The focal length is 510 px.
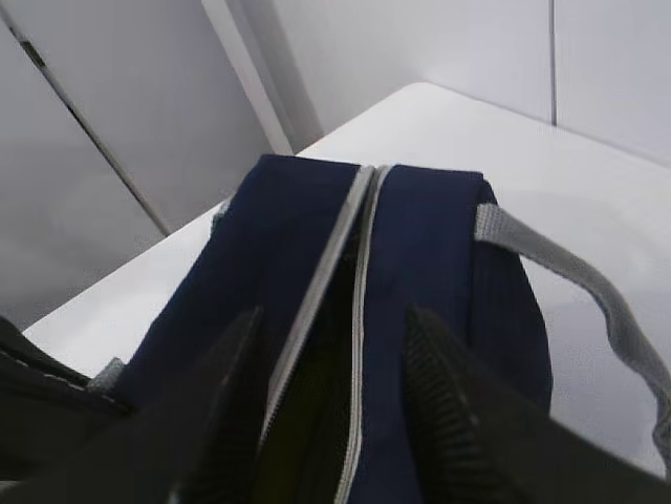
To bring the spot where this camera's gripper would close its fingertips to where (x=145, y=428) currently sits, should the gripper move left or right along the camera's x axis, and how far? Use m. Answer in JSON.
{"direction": "left", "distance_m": 0.026}

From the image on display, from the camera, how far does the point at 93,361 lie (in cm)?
56.2

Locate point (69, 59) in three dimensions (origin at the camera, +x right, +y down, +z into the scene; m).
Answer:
(-0.399, -0.258, 0.773)

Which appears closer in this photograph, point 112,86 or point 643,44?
point 643,44

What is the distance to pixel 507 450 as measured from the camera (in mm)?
66

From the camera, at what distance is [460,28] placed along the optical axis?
0.607 meters

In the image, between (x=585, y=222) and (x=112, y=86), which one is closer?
(x=585, y=222)

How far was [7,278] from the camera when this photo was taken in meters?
0.848

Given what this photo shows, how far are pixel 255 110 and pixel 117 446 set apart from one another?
3.226ft

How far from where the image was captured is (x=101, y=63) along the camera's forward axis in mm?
801

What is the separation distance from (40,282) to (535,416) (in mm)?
968

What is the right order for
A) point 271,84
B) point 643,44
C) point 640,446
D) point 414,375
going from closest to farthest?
point 414,375, point 640,446, point 643,44, point 271,84

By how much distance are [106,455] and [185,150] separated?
3.031ft

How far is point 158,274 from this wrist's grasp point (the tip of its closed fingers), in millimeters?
594

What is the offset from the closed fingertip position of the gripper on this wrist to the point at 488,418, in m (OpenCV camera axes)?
(0.023, 0.001, -0.047)

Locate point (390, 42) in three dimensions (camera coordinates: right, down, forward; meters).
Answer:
(0.072, -0.260, 0.707)

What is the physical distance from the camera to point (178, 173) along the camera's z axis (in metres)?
0.946

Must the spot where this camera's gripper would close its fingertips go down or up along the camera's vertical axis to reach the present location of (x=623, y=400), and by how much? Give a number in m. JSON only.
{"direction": "down", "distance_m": 0.103}

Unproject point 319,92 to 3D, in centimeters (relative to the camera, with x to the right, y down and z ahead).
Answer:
(-3.2, -24.2, 89.3)

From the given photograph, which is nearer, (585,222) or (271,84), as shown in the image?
(585,222)

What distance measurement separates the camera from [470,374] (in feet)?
0.286

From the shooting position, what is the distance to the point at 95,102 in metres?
0.815

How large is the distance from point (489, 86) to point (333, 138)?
0.285 metres

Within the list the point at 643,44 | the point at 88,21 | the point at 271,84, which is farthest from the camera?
the point at 271,84

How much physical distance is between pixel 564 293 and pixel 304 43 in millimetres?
573

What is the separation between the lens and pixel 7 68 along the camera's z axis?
0.728 metres
